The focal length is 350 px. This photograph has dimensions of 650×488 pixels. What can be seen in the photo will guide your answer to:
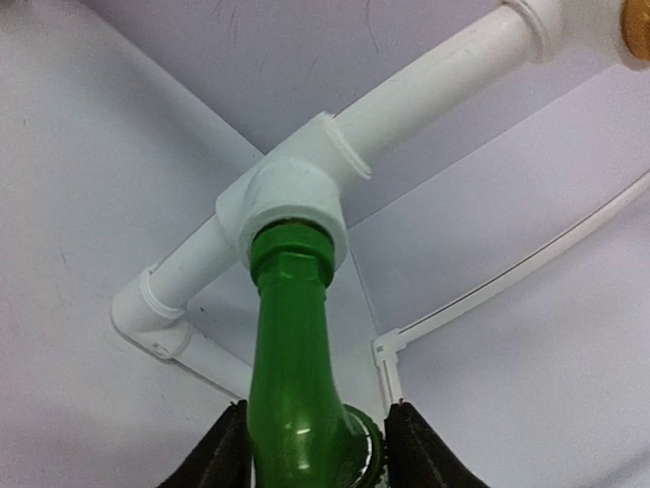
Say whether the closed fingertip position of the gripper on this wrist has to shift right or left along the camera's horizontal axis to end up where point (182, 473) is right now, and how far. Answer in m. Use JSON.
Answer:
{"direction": "left", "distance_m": 0.030}

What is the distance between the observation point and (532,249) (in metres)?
0.530

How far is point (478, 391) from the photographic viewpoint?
1.578 ft

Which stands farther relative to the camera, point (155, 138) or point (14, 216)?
point (155, 138)

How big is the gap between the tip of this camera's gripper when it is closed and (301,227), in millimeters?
59

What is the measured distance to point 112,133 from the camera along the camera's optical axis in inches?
10.83

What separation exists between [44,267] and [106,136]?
152mm

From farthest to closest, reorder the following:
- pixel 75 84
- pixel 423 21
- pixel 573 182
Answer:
1. pixel 573 182
2. pixel 423 21
3. pixel 75 84

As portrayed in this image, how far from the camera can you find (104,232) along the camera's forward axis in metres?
0.221

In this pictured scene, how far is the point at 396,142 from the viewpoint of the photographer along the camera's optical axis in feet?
0.421

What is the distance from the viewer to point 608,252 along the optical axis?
43.9cm

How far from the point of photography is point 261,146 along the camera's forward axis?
1.917 feet

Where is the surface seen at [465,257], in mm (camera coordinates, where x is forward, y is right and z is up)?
(602, 270, -24)

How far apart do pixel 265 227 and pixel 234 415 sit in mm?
58

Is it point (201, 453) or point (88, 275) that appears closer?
point (201, 453)

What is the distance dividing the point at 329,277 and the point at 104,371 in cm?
15.5

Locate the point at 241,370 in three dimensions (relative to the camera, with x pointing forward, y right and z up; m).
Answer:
(0.233, -0.054, -0.089)

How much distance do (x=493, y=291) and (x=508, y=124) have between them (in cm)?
41.2

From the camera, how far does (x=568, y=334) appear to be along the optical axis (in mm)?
434

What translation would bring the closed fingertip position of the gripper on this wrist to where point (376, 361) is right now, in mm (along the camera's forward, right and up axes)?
(409, 86, -124)

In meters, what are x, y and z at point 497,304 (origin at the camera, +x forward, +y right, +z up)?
(0.528, 0.300, -0.100)

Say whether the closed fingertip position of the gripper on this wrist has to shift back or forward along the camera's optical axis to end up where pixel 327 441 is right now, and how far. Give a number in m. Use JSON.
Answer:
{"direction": "back", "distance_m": 0.029}

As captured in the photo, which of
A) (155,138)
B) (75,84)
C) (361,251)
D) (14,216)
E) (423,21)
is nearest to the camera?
(14,216)

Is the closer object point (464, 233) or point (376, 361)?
point (376, 361)

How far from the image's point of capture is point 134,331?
187mm

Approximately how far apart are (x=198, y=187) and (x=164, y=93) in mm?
154

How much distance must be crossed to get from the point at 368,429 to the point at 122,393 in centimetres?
16.0
